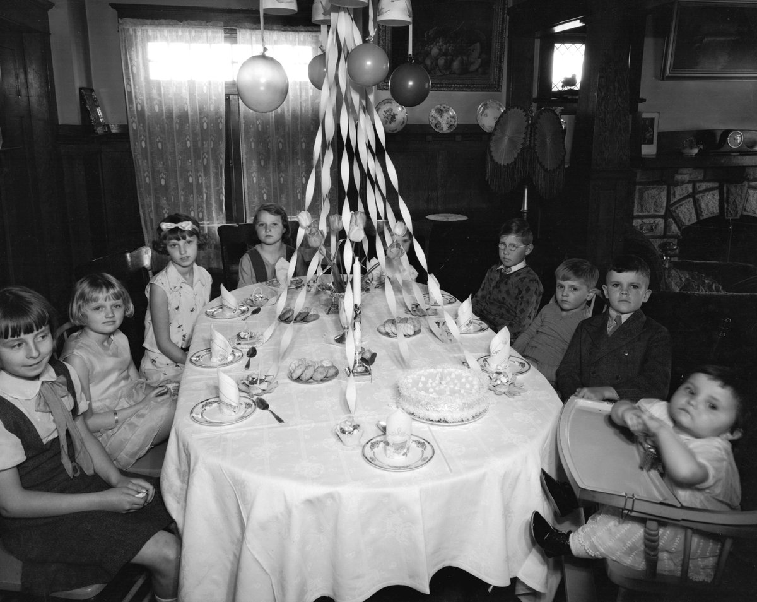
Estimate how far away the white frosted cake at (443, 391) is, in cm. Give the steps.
Opposite edges: (396, 395), (488, 395)
Real size ≈ 26.4 cm
Size in pixels = 488 − 396 = 92 px
Focal length ≈ 580 px
Depth = focal length × real size / size in pixels = 580 × 26.4 / 92 = 166.4 cm
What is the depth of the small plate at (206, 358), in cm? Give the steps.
Opposite edges: (188, 358), (242, 358)
Real size ≈ 19.8 cm
Size in pixels = 242 − 188 = 54 px
Depth = focal length × real size / size in pixels = 580 × 19.8 / 54 = 212.7 cm
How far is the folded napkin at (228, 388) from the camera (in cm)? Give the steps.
Opposite edges: (220, 370), (223, 410)
Real size ≈ 11.6 cm
Size in pixels = √((223 − 220)² + (410 − 370)²) = 40 px
Depth = focal length × real size / size in pixels = 580 × 11.6 / 40 = 168.2 cm
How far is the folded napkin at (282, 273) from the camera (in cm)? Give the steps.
Opposite edges: (282, 257), (280, 285)
Real size ≈ 16.5 cm
Size in pixels = √((282 − 280)² + (285 − 257)²) = 28 px
Depth = focal length × real size / size in pixels = 580 × 16.5 / 28 = 341.8 cm
